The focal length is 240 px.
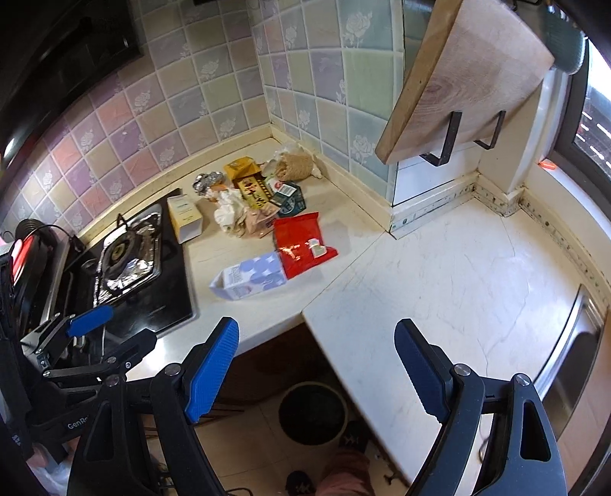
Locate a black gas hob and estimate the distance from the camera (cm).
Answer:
(130, 259), 38.7 cm

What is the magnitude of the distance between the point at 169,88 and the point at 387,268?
0.684m

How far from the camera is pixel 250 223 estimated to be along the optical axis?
1.232 ft

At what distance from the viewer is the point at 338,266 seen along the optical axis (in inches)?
13.61

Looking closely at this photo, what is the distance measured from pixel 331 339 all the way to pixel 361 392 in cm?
7.7

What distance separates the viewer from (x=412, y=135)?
0.198 meters

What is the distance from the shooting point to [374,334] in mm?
280

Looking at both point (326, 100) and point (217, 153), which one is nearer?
point (326, 100)

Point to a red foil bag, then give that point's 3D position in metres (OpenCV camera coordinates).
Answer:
(301, 240), at (-0.016, -0.030, 0.343)

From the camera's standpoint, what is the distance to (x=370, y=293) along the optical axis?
0.314 metres

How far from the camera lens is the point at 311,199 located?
0.441 metres

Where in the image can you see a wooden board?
(466, 72)

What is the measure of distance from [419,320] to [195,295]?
0.340m

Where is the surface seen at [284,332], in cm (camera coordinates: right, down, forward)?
(-4.0, 9.9, 31.6)

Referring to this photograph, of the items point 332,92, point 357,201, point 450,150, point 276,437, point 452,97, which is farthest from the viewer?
point 276,437

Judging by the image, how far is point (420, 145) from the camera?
0.221 metres

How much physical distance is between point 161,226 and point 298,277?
1.202 feet

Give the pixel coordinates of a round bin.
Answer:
[312,414]

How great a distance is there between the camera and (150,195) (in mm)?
575

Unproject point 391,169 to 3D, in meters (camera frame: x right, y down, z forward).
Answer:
(0.109, -0.126, 0.293)

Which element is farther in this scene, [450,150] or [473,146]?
[473,146]

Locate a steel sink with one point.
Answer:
[573, 363]

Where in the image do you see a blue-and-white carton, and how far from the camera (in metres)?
(250, 280), 0.313 metres
